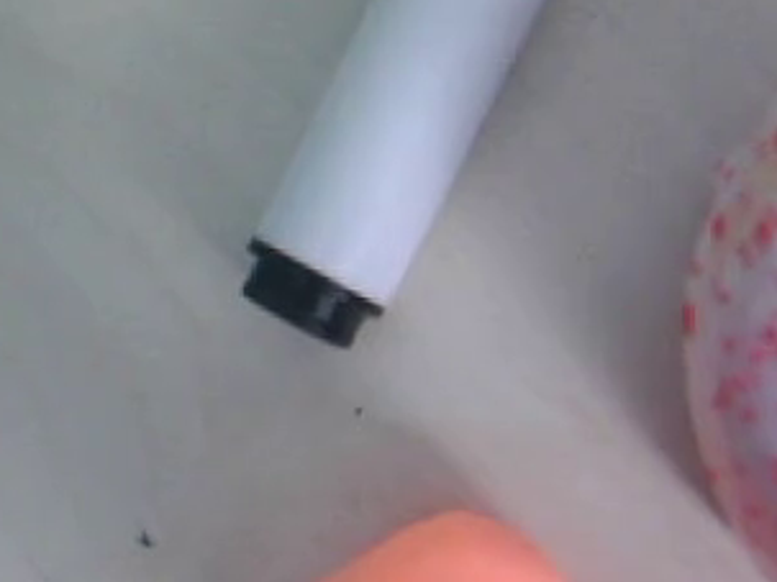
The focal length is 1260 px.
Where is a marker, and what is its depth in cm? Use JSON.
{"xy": [450, 19], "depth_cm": 12.2}
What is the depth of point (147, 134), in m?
0.137
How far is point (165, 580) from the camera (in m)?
0.140
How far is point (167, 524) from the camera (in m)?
0.139
